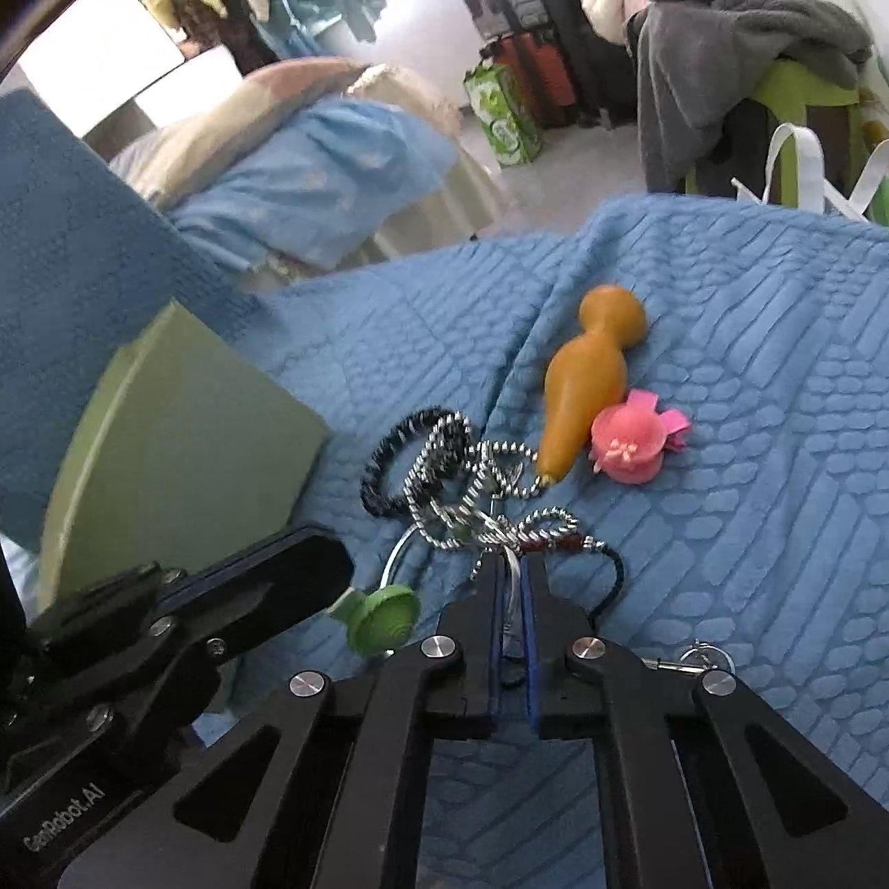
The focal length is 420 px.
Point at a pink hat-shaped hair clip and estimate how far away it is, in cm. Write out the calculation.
Position in the image: (629, 433)
Endpoints: (600, 471), (658, 413)
Size in pixels = √((658 − 600)² + (471 − 413)²) = 82 px
Actual size ≈ 2.7 cm
Depth = focal length × actual size ÷ size in pixels = 420 × 2.7 ÷ 82 = 13.8 cm
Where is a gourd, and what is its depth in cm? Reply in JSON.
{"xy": [587, 371], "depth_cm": 14.2}
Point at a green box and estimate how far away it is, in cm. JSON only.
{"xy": [503, 128], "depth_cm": 101.5}
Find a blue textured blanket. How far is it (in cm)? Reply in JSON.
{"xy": [853, 526], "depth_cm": 10.7}
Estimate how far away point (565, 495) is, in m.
0.150
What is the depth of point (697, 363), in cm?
15.3
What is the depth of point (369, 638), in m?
0.097
